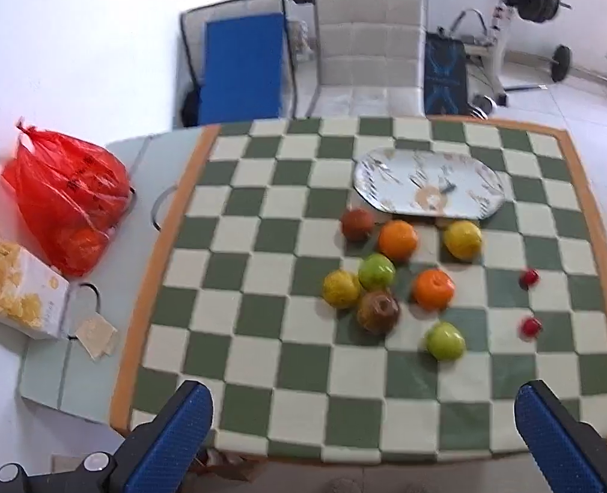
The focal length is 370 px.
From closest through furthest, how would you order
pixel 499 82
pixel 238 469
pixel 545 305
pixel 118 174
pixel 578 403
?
1. pixel 578 403
2. pixel 545 305
3. pixel 118 174
4. pixel 238 469
5. pixel 499 82

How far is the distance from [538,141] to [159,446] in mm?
876

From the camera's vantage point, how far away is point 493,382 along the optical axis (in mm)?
454

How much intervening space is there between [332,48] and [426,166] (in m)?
0.82

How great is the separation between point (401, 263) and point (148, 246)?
47.7 cm

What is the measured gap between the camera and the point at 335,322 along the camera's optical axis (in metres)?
0.54

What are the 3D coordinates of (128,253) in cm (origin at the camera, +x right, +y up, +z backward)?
(-35.5, -0.8, -68.3)

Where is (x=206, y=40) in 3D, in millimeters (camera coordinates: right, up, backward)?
(-375, 741, -1154)

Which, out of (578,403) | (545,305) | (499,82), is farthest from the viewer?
(499,82)

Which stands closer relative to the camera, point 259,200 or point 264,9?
point 259,200

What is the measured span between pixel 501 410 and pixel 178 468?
494mm

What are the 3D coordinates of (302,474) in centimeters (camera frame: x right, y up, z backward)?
(-2.8, -74.9, -105.3)

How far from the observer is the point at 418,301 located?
1.737ft

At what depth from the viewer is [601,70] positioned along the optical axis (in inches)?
72.49

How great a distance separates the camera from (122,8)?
2.747ft

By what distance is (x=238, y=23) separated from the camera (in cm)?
112.3

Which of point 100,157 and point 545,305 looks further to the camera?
point 100,157

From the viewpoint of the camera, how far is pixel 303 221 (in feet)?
2.13

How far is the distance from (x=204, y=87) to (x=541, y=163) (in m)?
1.09

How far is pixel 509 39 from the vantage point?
195.9cm

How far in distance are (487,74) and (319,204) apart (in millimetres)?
2035

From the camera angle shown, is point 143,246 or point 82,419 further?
point 143,246

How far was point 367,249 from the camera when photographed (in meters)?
0.60
